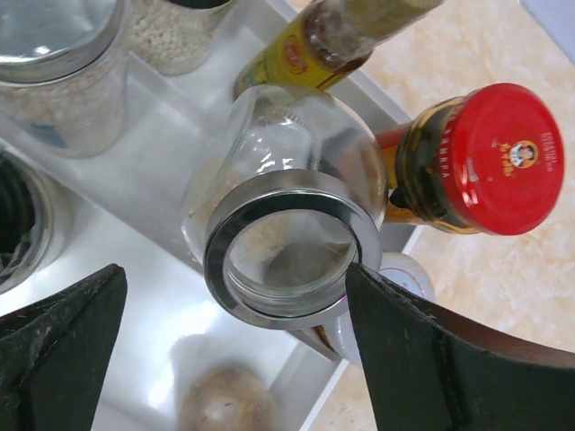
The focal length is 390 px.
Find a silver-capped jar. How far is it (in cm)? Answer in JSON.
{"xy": [287, 193], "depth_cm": 13.1}
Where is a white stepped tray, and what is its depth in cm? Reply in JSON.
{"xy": [178, 332], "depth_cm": 25.8}
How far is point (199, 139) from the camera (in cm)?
26.3
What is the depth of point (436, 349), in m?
0.081
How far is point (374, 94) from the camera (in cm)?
26.1
